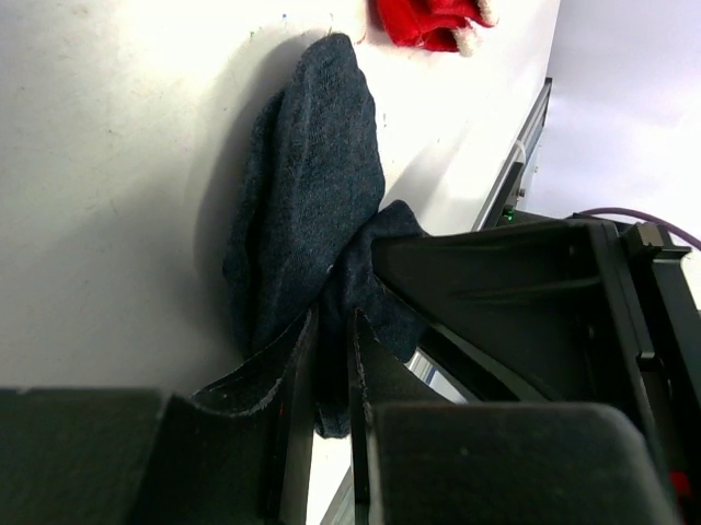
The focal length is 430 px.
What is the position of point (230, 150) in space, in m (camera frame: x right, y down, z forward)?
(-0.028, -0.027, 0.101)

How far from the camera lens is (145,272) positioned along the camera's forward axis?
8.9 centimetres

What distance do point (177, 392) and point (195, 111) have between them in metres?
0.068

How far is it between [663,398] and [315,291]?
111 millimetres

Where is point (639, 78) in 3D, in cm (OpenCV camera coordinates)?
(37.0, -23.9, 54.0)

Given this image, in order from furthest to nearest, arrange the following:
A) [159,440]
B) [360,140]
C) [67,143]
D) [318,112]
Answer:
[360,140]
[318,112]
[67,143]
[159,440]

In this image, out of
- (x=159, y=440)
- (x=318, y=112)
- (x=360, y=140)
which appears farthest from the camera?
(x=360, y=140)

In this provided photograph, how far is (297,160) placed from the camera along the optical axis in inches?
4.32

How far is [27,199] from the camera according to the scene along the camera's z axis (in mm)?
66

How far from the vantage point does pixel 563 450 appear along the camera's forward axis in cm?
3.1

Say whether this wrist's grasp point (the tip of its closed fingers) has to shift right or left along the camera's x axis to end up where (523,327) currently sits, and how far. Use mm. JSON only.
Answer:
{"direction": "right", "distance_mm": 65}

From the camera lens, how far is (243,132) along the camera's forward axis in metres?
0.103

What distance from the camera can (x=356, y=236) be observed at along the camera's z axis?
0.153 metres

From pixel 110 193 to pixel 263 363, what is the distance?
45 millimetres

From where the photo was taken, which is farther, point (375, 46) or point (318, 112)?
point (375, 46)

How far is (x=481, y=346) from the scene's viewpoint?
142mm

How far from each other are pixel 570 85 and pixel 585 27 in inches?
3.03

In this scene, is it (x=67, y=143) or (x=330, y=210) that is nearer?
(x=67, y=143)

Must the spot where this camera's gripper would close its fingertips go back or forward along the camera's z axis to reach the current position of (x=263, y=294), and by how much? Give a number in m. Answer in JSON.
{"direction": "back", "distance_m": 0.029}

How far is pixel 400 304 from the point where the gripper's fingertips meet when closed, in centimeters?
2.5

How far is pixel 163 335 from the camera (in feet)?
0.324

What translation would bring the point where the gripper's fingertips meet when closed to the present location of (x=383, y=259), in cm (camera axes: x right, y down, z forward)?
(1.9, -2.0, 0.8)

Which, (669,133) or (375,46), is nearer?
(375,46)

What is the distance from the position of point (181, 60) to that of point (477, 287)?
0.114m

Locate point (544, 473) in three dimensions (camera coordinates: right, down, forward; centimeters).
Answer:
(1.4, 1.5, 3.0)

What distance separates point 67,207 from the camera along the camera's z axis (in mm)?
72

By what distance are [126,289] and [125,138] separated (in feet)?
0.098
